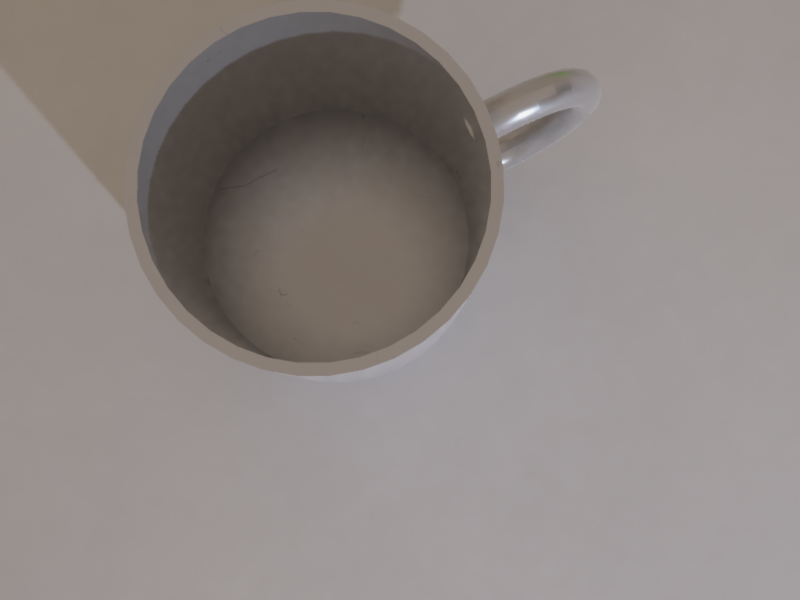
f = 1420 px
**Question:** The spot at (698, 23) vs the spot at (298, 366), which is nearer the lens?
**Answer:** The spot at (298, 366)

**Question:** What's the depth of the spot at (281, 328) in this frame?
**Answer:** About 43.6 centimetres

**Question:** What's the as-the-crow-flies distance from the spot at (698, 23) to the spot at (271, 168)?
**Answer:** About 14.2 centimetres

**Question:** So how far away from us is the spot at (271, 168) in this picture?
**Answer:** About 43.9 centimetres

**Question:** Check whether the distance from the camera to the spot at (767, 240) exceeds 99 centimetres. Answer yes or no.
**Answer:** No

